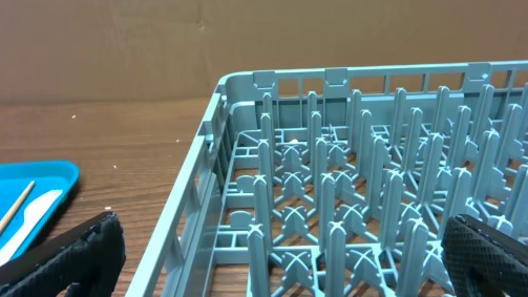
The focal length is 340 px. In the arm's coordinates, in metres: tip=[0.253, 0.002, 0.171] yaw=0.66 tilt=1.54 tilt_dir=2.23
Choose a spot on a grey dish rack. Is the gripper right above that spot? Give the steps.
Grey dish rack: pixel (345, 191)
Going straight down, the gripper lands: below the image
Gap right in the image: about 0.057 m
Gap up in the image: about 0.217 m
Image right, in the arm's axes = (cos(yaw), sin(yaw)) = (cos(0.66), sin(0.66)) = (0.790, 0.613)
Image up, in the arm's axes = (-sin(yaw), cos(yaw)) = (-0.613, 0.790)
Move = gap right * image right + gap up * image up = 0.057 * (0.790, 0.613) + 0.217 * (-0.613, 0.790) = (-0.088, 0.206) m
New position = tip + move = (0.253, 0.002) + (-0.088, 0.206) = (0.165, 0.208) m
Distance to move = sqrt((-0.088)^2 + 0.206^2) = 0.224 m
Lined up (within 0.02 m)? 0.224 >= 0.02, so no
